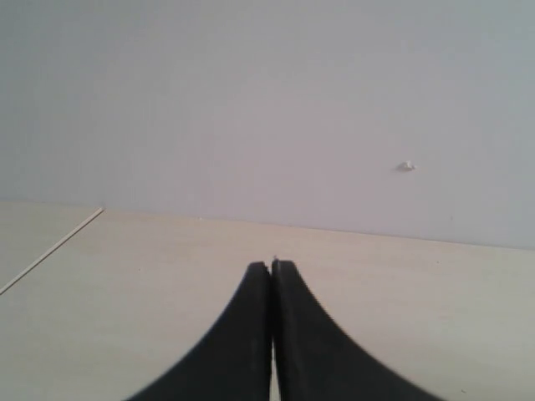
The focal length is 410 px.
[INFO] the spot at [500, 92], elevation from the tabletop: 24.8 cm
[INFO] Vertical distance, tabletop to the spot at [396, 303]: 0.0 cm
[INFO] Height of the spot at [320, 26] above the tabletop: 32.6 cm
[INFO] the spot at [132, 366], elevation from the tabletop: 0.0 cm
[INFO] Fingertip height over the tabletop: 24.4 cm
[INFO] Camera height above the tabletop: 31.4 cm
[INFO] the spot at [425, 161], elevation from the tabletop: 13.7 cm
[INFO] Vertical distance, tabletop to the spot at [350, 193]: 7.4 cm
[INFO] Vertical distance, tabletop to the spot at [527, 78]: 27.0 cm
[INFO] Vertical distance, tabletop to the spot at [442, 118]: 20.7 cm
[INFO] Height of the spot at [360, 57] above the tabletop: 28.7 cm
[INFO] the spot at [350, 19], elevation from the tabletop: 33.6 cm
